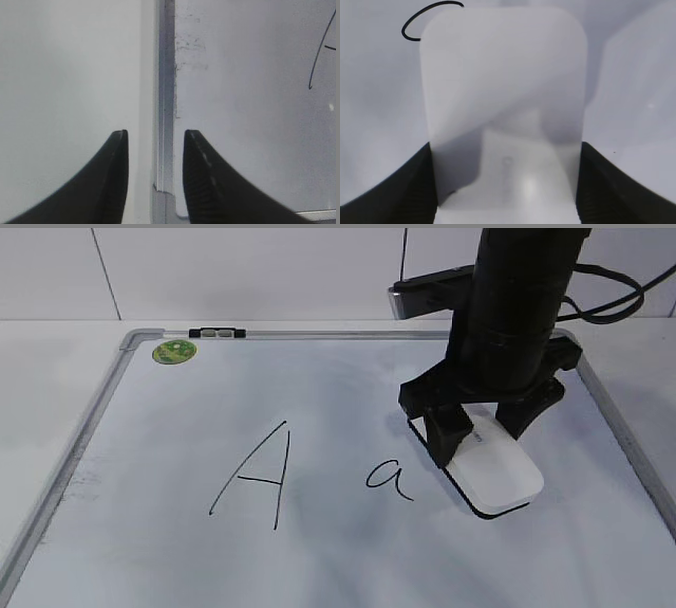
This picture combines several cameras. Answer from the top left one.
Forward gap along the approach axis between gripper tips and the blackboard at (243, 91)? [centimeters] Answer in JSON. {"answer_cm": 17.0}
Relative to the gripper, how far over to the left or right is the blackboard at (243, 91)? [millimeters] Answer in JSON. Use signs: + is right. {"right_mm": 91}
